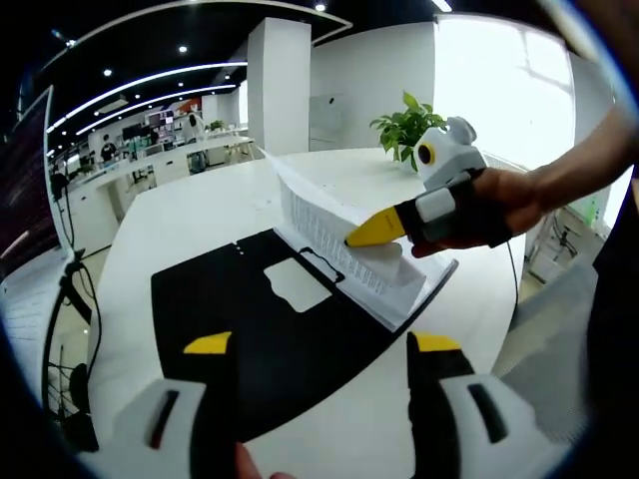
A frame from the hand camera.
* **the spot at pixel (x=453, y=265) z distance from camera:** 34 centimeters
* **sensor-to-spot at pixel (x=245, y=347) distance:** 21 centimeters
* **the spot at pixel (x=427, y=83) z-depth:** 177 centimeters
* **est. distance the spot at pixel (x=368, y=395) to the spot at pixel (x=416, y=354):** 14 centimeters
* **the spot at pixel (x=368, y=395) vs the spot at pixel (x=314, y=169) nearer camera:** The spot at pixel (x=368, y=395)
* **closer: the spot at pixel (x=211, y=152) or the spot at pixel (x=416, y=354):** The spot at pixel (x=416, y=354)
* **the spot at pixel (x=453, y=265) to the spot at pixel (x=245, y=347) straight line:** 37 centimeters
